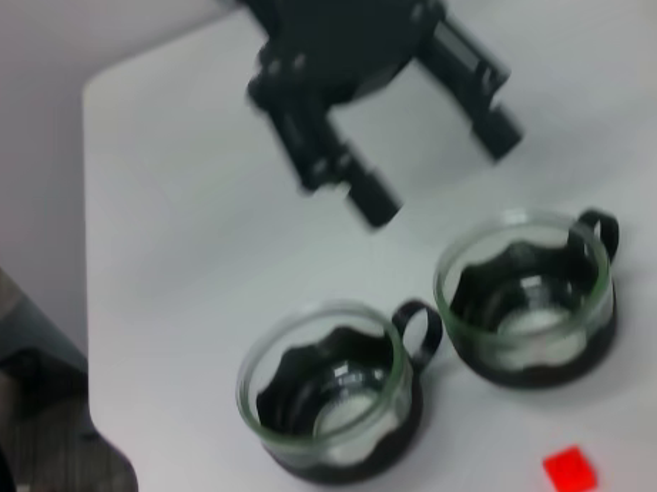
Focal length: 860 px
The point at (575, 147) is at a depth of 0.481 m.
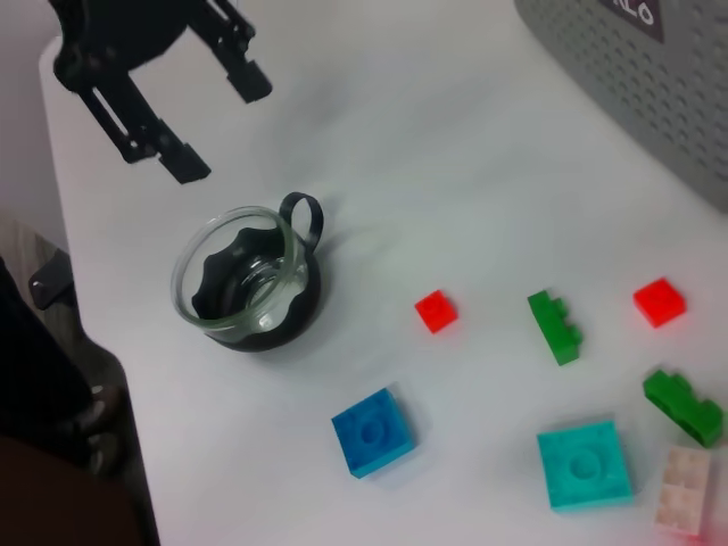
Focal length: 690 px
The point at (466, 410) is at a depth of 0.324 m.
